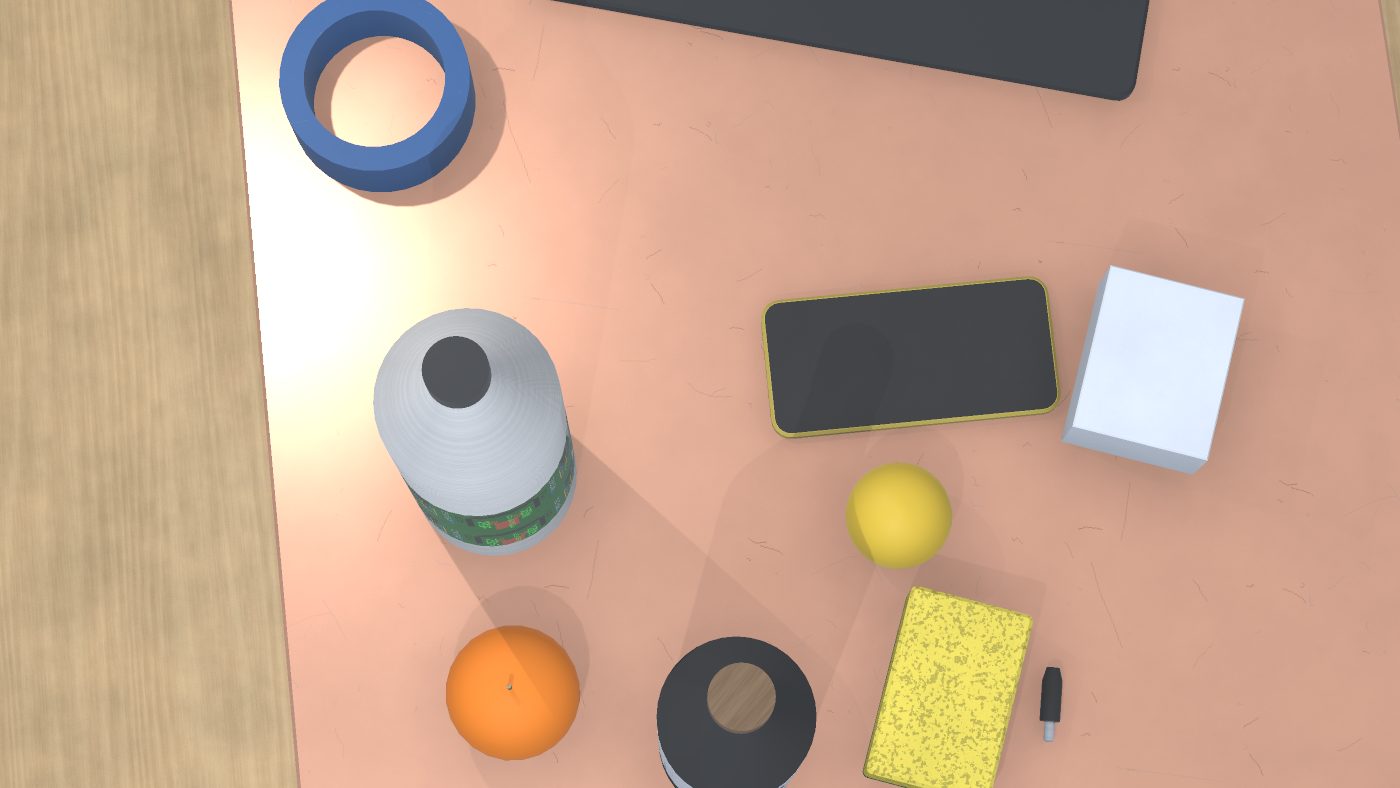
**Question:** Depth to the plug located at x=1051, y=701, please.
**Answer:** Roughly 5.4 feet.

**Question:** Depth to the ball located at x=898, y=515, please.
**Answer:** Roughly 5.3 feet.

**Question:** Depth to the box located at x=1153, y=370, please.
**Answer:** Roughly 5.4 feet.

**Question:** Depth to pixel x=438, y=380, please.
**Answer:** Roughly 4.5 feet.

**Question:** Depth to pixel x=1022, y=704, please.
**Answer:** Roughly 5.5 feet.

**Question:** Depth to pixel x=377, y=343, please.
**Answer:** Roughly 5.6 feet.

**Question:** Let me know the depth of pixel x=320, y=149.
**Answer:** I'd estimate 5.5 feet.

